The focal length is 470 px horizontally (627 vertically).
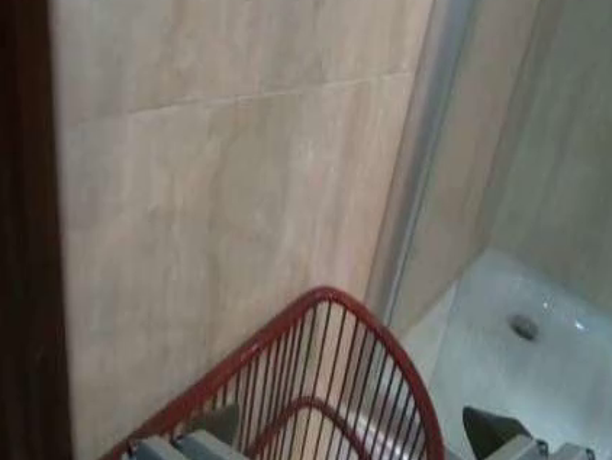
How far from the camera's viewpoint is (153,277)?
0.391 meters

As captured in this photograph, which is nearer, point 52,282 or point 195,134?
point 52,282

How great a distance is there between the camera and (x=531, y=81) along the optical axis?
23.04 inches

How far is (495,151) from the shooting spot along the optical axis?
0.624 meters

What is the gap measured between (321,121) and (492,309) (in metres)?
0.345

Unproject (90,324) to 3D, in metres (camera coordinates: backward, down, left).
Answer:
(-0.356, 0.053, 0.160)

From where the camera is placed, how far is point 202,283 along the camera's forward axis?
43.9cm

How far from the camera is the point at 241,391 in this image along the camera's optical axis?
0.531 m

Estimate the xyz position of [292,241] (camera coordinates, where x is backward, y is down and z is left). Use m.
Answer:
(-0.531, 0.010, 0.014)

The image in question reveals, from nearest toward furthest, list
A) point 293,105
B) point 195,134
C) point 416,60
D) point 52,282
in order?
1. point 52,282
2. point 195,134
3. point 293,105
4. point 416,60

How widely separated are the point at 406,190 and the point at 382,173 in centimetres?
6.0

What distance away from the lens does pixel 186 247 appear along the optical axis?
16.09 inches

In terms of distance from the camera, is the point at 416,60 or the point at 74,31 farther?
the point at 416,60

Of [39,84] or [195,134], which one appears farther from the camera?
[195,134]

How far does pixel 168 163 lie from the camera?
0.363 m

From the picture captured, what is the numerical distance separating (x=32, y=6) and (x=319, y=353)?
48.5cm

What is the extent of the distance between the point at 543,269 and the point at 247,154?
0.419m

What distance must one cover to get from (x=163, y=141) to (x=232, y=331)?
197mm

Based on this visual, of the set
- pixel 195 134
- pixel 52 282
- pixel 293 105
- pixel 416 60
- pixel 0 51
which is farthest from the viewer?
pixel 416 60

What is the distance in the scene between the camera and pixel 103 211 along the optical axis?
1.096ft

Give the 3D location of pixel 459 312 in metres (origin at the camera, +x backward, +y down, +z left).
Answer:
(-0.691, 0.092, -0.229)

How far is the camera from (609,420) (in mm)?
587

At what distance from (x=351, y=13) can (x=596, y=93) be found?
0.309 m
